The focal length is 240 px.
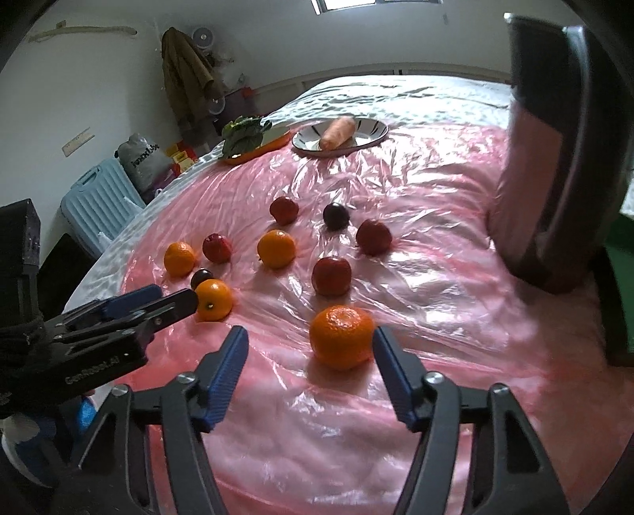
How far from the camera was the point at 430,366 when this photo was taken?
0.427 ft

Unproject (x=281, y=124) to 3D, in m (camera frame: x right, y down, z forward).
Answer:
(-0.078, -0.375, 0.567)

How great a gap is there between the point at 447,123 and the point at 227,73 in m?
2.026

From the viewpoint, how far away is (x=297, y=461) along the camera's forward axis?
0.103m

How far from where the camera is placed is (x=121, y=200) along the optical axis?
1.065 metres

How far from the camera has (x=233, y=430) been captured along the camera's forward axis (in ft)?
0.404

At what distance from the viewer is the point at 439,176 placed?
0.862ft

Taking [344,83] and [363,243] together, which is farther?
[344,83]

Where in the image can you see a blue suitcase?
(99, 202)

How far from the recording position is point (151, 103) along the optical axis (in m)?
1.218

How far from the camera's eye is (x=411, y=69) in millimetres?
1236

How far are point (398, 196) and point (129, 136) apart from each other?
183.1 centimetres

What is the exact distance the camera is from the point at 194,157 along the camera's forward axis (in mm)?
1658

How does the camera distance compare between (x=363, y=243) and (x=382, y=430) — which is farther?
(x=363, y=243)

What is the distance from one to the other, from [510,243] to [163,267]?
1.334 feet

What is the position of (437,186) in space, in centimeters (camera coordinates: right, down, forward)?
(15.1, -9.4, 25.2)

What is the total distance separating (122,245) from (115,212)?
3.321ft

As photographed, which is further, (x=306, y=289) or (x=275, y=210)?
(x=275, y=210)
